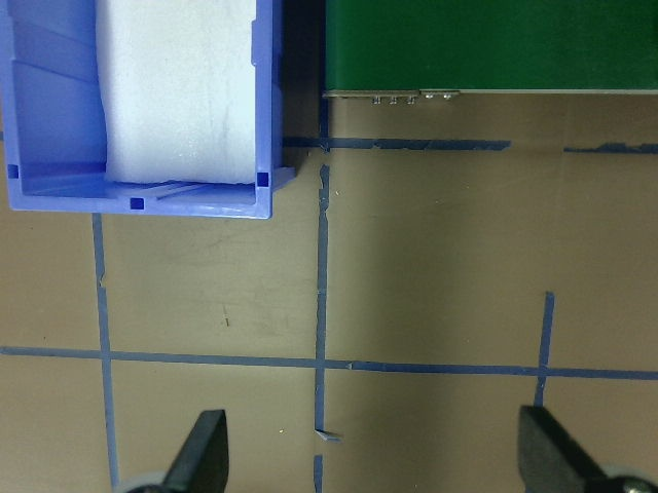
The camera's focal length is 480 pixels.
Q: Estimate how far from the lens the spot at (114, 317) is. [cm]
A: The spot at (114, 317) sits about 52.6 centimetres away.
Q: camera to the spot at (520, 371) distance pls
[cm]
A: That's 51.8 centimetres.
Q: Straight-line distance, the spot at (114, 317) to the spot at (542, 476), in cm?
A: About 49.6 centimetres.
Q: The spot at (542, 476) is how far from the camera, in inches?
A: That's 5.0 inches.
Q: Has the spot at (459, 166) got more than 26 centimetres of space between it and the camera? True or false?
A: True
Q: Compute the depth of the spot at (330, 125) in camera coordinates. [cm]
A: Somewhere near 47.6 centimetres.
